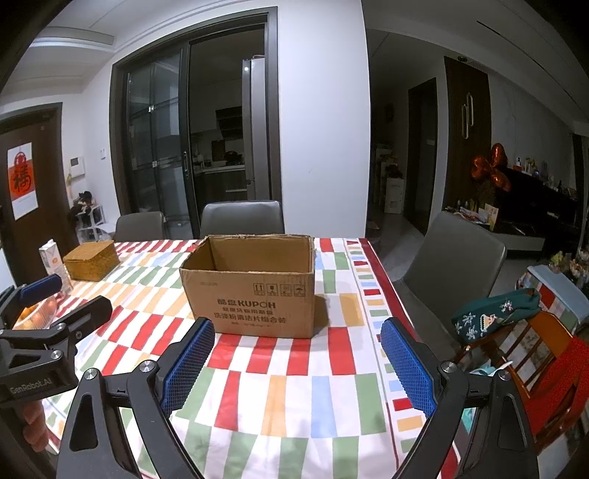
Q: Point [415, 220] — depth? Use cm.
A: 301.9
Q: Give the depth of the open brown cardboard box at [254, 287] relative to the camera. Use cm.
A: 35.2
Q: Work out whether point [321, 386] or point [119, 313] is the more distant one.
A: point [119, 313]
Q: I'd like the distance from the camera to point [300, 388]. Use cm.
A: 31.3
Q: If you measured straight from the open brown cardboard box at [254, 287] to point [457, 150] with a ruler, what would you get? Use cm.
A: 261.0
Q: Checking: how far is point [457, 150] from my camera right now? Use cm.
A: 182.6
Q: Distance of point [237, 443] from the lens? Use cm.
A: 22.4
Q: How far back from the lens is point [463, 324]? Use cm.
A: 50.0
